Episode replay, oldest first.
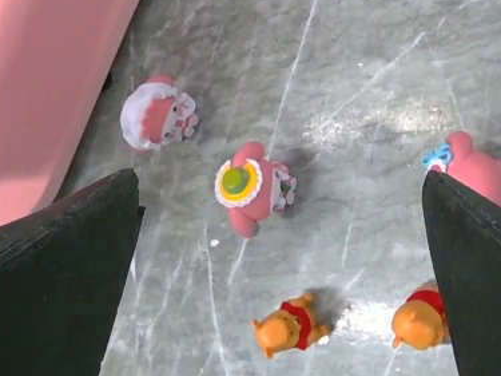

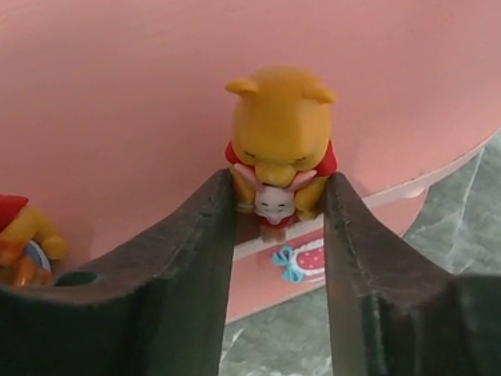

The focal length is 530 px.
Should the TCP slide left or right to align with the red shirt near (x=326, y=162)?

right

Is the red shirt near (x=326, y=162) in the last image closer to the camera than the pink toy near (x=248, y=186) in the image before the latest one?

Yes

